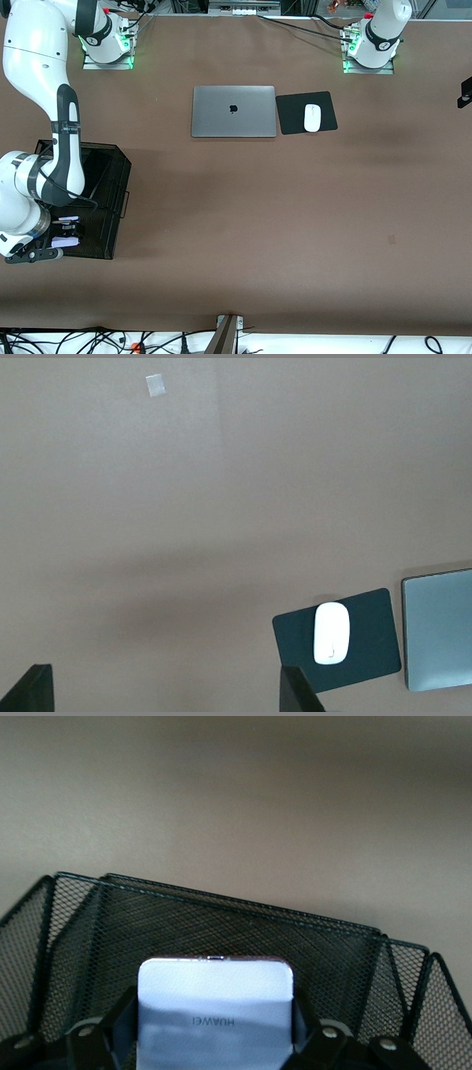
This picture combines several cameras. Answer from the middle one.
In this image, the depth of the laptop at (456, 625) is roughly sixty-six centimetres.
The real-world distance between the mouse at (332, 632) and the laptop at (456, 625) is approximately twenty-two centimetres.
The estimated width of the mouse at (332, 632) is six centimetres.
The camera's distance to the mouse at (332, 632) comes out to sixty-five centimetres.
